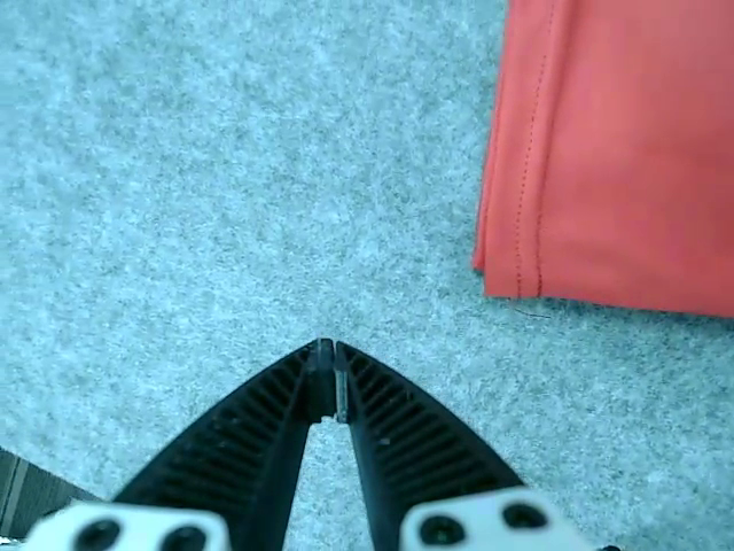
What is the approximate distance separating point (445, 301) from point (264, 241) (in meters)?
0.072

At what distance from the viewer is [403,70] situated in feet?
0.584

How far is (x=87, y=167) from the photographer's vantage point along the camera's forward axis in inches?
8.12

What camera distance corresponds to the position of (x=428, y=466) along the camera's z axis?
3.48 inches

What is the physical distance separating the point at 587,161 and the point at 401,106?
2.53 inches

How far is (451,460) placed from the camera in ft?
0.294

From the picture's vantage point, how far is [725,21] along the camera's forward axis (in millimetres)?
157

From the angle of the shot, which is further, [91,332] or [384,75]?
[91,332]

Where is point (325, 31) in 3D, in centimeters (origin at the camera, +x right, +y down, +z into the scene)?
(-1.0, -8.2, 18.0)

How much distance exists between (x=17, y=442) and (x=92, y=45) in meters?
0.181

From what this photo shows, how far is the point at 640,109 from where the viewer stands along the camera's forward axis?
6.57 inches

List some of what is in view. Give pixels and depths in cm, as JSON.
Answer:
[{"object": "red shirt", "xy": [619, 150], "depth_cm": 17.0}]

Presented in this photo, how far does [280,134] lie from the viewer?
0.624ft

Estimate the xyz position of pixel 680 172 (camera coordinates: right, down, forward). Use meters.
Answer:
(0.105, -0.032, 0.168)

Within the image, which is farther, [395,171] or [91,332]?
[91,332]

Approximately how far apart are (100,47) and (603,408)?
8.98 inches

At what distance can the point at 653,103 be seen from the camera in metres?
0.166
